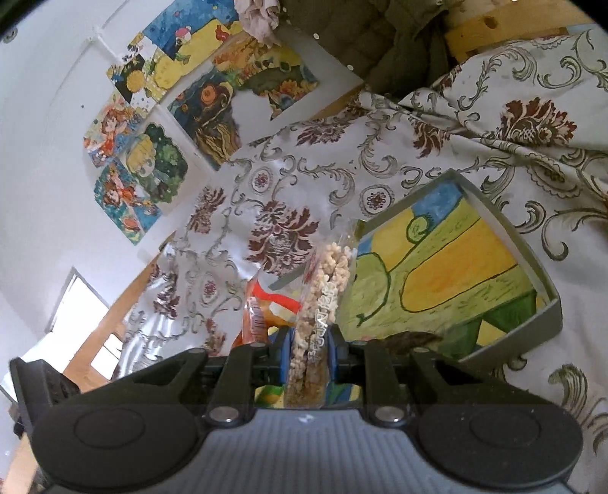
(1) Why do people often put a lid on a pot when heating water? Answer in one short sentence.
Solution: A lid keeps the heat in, so the water boils faster.
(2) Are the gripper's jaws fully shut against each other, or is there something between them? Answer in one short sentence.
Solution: The jaws are not fully shut, as there is a clear packet between them.
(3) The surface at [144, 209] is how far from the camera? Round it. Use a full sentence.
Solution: Relative to the camera, the surface at [144, 209] sits at a depth of 110 centimeters.
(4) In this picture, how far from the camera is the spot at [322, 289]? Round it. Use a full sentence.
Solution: From where the picture was taken, the spot at [322, 289] is about 13 centimeters away.
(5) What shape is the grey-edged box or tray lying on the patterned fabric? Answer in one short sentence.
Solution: It is rectangular.
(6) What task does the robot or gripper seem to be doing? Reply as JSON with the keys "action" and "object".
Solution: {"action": "picking up or moving", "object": "clear packet of pale, puffy pieces"}
